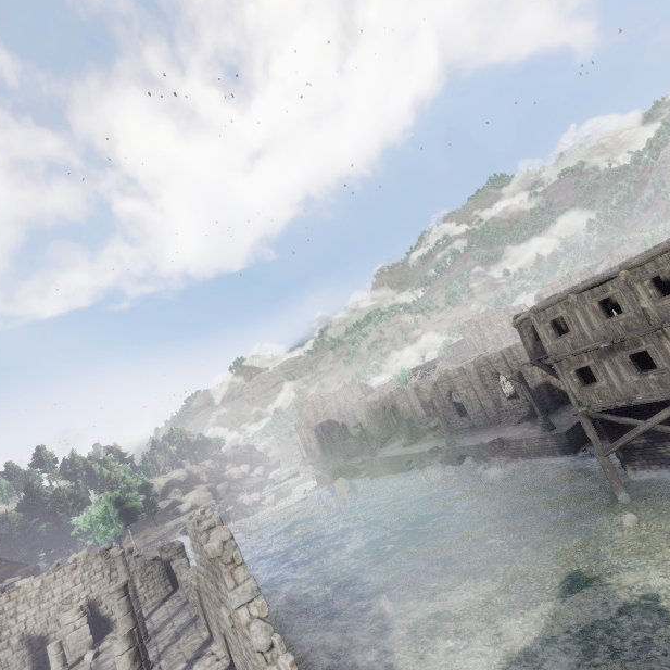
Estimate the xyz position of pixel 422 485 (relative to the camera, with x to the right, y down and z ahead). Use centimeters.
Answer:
(818, 1418, 3226)

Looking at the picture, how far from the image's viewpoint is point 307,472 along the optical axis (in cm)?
7840

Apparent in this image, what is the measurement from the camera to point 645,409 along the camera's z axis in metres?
17.7

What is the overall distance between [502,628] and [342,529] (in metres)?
20.0

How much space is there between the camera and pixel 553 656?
10805mm

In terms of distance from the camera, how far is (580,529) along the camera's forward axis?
54.5ft

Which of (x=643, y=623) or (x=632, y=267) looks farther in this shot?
(x=632, y=267)

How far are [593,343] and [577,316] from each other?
4.91ft

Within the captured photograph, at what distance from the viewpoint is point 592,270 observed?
167 ft

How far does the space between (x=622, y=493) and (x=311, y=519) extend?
2962cm

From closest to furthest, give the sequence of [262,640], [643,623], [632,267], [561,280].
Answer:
[262,640]
[643,623]
[632,267]
[561,280]

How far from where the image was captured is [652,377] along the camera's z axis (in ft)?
50.5

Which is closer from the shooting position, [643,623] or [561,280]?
[643,623]

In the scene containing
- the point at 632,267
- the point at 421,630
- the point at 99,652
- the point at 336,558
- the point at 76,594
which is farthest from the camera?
the point at 336,558

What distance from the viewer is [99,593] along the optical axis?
20200 millimetres

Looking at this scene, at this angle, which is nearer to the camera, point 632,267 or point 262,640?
point 262,640

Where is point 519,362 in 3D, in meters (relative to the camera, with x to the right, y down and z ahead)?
(16.60, 2.55, 31.45)

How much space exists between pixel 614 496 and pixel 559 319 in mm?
9565

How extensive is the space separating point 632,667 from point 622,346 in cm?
1197

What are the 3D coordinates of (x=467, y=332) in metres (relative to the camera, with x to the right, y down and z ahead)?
(22.38, -0.17, 59.09)

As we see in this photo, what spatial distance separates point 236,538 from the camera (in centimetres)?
4268

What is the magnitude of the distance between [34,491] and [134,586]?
66.6 metres

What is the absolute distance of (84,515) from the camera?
5043cm
